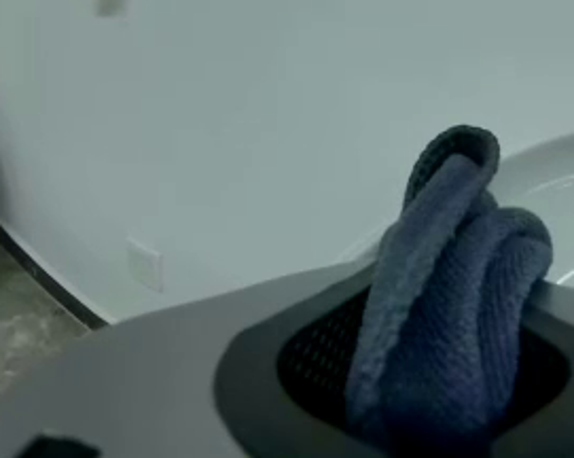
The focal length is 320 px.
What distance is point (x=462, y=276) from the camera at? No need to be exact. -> 3 inches
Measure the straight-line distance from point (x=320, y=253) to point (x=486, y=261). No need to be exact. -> 17 inches
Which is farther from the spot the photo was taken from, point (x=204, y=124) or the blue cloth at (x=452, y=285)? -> point (x=204, y=124)
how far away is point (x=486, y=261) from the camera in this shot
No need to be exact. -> 3 inches
